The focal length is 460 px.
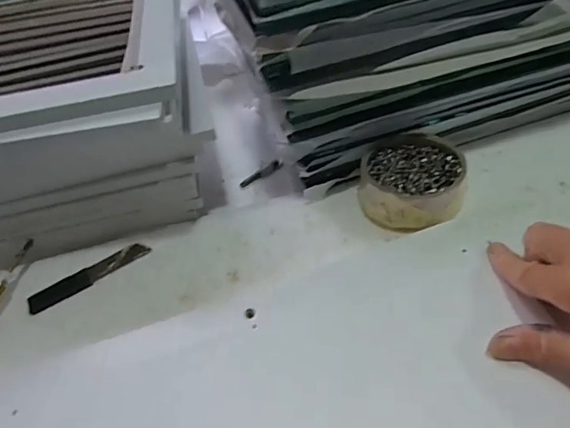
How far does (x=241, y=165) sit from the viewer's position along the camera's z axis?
1.673 feet

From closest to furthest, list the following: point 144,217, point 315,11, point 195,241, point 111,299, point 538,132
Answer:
point 315,11
point 111,299
point 195,241
point 538,132
point 144,217

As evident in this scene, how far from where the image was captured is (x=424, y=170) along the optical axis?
395mm

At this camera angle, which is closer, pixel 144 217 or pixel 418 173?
pixel 418 173

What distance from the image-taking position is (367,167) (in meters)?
0.394

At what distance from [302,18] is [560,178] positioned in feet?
0.880

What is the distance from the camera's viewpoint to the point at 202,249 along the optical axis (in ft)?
1.308

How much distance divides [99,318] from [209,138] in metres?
0.167

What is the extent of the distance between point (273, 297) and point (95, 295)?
14.6 cm

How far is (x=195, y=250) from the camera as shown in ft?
1.308

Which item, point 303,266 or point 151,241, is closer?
point 303,266

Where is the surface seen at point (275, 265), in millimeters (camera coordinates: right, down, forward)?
(-8, 42, 377)

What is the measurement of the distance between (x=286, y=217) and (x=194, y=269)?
0.095 meters

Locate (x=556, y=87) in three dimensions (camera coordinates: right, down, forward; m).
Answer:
(0.250, -0.116, 0.428)

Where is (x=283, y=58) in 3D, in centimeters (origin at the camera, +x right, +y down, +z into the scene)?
(-0.1, -11.4, 34.1)

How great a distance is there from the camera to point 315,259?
378mm

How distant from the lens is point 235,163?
1.679 ft

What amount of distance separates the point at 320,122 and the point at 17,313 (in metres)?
0.290

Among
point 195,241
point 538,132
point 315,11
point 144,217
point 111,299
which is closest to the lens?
point 315,11

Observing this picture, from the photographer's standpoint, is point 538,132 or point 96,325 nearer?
point 96,325

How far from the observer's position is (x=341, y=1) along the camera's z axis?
0.330 meters

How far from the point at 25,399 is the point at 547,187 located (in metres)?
0.437

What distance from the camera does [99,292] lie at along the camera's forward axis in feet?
1.232
